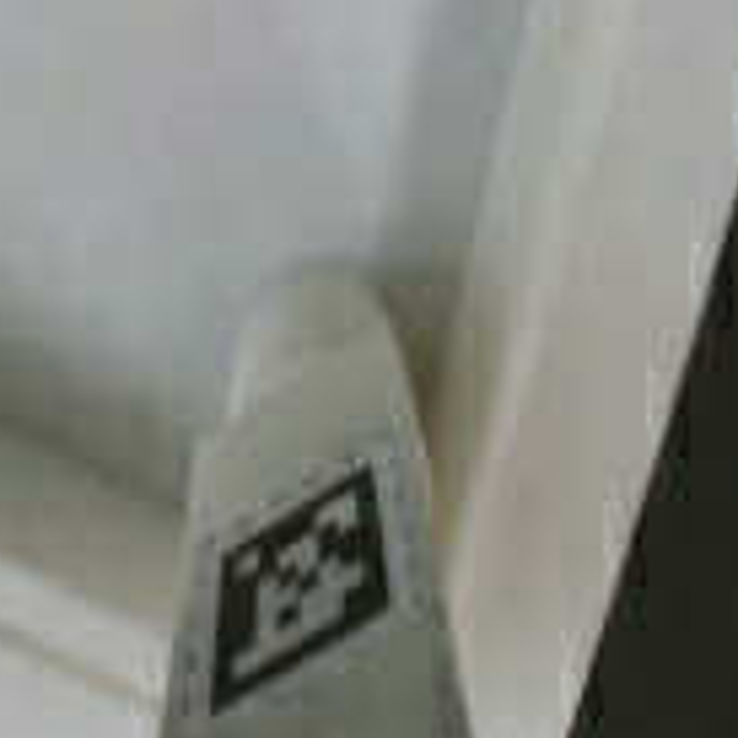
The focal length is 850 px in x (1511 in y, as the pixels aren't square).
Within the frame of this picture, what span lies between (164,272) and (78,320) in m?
0.016

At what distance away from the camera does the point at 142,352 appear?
0.151 meters

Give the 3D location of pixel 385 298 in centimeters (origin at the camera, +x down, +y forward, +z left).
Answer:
(-0.7, 15.4, -0.3)

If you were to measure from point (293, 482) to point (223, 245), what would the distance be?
1.83 inches

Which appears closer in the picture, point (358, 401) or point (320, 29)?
point (358, 401)

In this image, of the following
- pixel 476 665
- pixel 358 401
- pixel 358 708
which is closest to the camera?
pixel 358 708

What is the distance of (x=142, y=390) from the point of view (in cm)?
15.3

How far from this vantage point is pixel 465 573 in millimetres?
137

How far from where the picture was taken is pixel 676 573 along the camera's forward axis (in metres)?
0.173

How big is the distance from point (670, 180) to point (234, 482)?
0.067 metres

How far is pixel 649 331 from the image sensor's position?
0.432 ft

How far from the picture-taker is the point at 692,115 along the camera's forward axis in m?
0.126

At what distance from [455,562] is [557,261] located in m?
0.031

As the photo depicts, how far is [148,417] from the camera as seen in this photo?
0.154 meters

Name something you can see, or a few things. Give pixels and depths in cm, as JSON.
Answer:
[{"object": "tagged leg", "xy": [325, 622], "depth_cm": 9.0}]

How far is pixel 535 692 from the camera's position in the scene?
0.144 metres

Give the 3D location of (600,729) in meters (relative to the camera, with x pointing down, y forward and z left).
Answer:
(0.042, 0.179, -0.048)

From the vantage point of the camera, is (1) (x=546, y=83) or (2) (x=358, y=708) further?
(1) (x=546, y=83)
